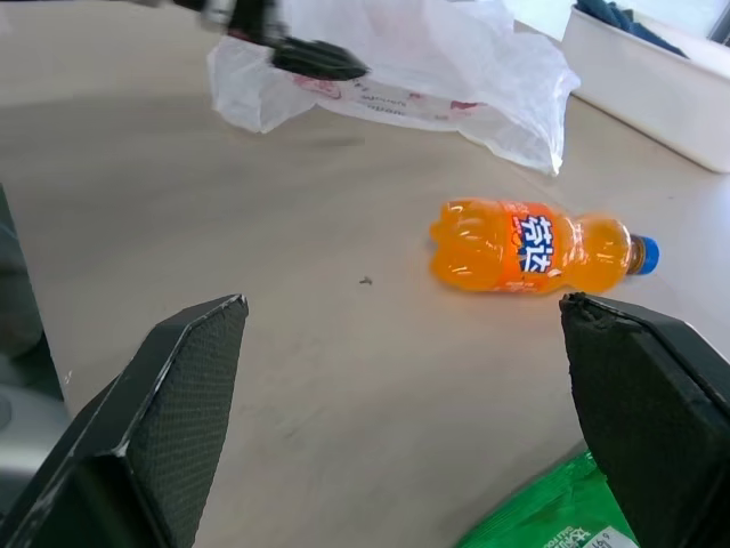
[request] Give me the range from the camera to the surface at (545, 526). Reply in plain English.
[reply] From the viewpoint of this photo, the surface at (545, 526) is 18.2 cm away.
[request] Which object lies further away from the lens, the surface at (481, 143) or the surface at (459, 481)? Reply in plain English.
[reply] Depth comparison of the surface at (481, 143) and the surface at (459, 481): the farther is the surface at (481, 143).
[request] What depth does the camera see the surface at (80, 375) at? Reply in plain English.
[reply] The surface at (80, 375) appears at a camera distance of 21.9 cm.
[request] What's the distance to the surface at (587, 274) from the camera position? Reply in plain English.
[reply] Measured from the camera, the surface at (587, 274) is 29.0 cm away.
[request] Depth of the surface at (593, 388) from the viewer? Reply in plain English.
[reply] The depth at the surface at (593, 388) is 8.5 cm.
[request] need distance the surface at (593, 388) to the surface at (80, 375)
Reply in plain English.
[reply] The 3D distance between the surface at (593, 388) and the surface at (80, 375) comes to 22.8 cm.
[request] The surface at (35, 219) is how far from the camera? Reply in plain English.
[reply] Along the camera's viewing axis, the surface at (35, 219) is 28.7 cm out.
